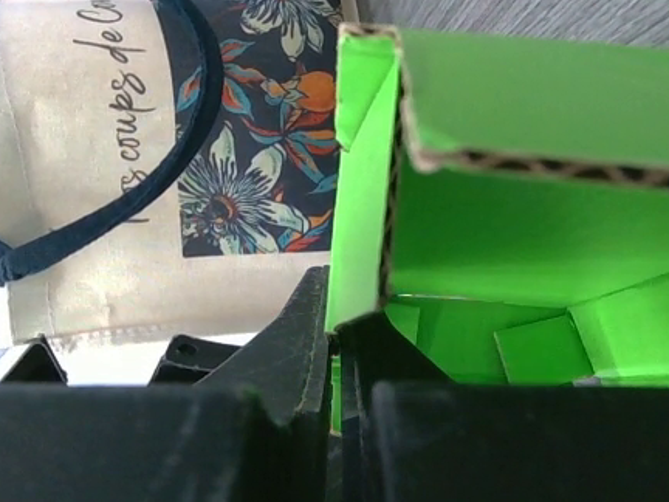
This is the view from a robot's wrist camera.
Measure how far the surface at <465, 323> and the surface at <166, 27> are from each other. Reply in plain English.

approx 23.9 cm

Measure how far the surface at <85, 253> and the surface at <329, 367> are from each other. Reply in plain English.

approx 29.9 cm

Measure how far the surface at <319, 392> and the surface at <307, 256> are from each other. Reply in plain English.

approx 30.9 cm

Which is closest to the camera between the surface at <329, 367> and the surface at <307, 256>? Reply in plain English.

The surface at <329, 367> is closer.

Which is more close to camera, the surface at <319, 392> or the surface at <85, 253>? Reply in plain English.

The surface at <319, 392> is the nearer one.

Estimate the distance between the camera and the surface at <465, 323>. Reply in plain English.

The surface at <465, 323> sits about 19.0 cm away.

